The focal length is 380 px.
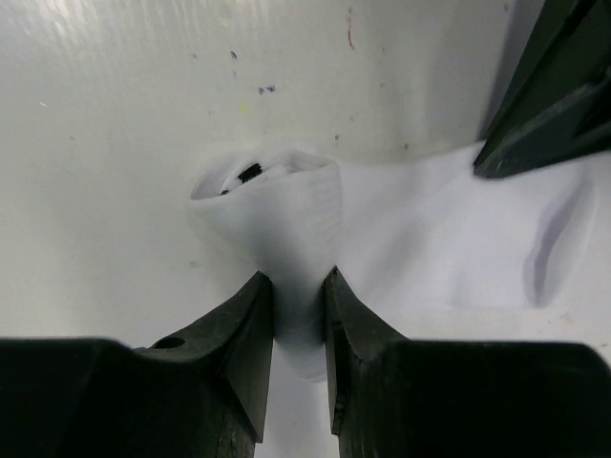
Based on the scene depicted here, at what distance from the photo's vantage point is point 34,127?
123 mm

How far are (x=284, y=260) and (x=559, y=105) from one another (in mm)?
108

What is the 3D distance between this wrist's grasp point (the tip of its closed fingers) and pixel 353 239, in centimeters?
3.1

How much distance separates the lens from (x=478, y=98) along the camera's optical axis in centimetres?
16.1

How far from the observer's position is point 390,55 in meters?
0.145

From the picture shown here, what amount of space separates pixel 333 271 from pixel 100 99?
0.099 meters

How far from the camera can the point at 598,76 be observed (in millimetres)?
103

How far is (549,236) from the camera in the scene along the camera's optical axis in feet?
0.654

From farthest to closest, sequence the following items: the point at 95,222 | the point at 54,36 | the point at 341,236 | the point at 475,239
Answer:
the point at 475,239
the point at 341,236
the point at 95,222
the point at 54,36

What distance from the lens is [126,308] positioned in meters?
0.153

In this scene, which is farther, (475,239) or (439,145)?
(475,239)

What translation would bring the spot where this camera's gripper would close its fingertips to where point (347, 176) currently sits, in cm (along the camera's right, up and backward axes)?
(1.9, 3.9, -0.7)

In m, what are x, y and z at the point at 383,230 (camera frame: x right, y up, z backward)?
(0.031, -0.001, -0.169)

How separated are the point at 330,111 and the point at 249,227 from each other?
0.055 metres

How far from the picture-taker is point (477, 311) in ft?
0.673

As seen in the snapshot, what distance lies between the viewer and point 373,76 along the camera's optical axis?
0.479 feet

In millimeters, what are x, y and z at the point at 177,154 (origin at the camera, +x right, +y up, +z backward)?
(-50, 27, -137)

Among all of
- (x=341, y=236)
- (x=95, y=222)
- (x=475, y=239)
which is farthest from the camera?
(x=475, y=239)

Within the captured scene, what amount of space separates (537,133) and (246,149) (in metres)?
0.107

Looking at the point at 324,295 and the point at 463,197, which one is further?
the point at 463,197

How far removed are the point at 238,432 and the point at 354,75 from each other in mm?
125

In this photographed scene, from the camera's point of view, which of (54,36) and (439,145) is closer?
(54,36)

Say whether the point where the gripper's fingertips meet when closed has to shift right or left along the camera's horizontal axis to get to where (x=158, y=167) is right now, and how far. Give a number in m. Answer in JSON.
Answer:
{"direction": "left", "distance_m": 0.052}

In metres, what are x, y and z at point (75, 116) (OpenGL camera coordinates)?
(-0.080, 0.037, -0.125)

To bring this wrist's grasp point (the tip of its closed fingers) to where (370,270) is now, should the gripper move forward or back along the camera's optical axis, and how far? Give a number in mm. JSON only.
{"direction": "forward", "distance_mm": 25}

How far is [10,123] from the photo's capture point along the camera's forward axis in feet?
0.397

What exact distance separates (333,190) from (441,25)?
0.253 ft
